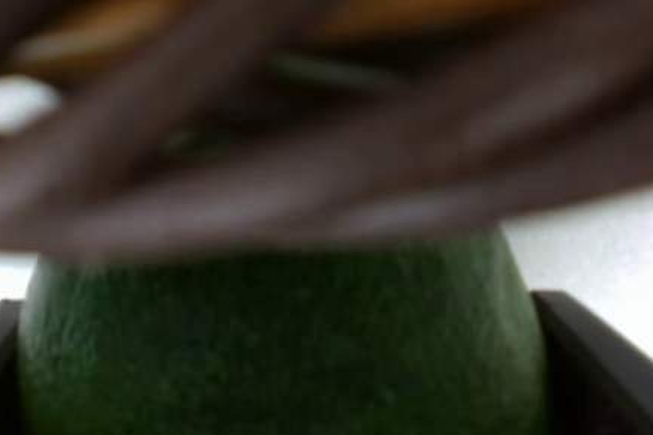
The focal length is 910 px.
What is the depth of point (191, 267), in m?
0.088
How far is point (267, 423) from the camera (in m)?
0.082
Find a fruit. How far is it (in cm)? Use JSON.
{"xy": [284, 344], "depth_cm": 8.5}
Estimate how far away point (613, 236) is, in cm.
13.6
